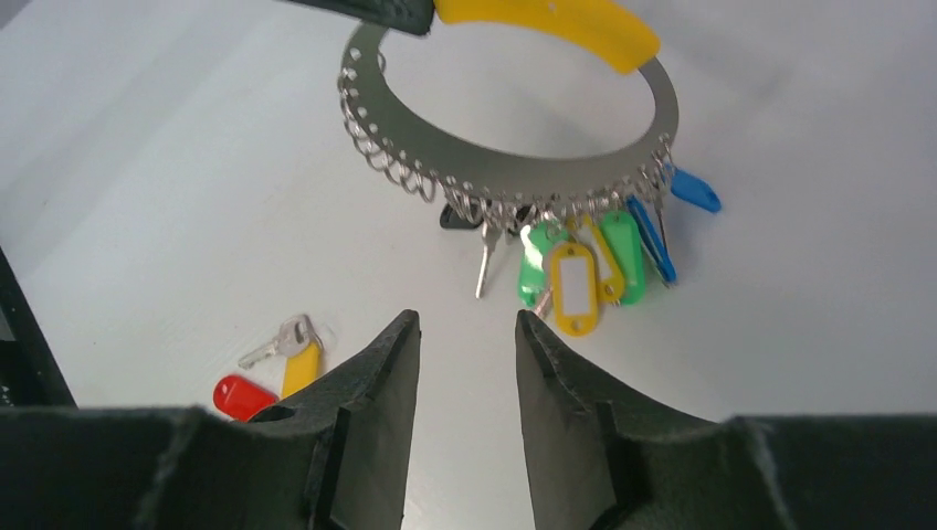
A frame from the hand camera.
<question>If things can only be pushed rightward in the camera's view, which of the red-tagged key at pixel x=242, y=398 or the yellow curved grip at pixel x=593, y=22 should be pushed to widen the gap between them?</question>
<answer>the yellow curved grip</answer>
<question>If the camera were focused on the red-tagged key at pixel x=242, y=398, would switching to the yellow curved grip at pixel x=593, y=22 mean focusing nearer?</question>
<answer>yes</answer>
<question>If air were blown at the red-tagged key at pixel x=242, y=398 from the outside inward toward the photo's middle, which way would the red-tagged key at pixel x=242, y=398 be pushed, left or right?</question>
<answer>right</answer>
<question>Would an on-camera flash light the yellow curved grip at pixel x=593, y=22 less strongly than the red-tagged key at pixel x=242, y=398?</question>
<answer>no</answer>
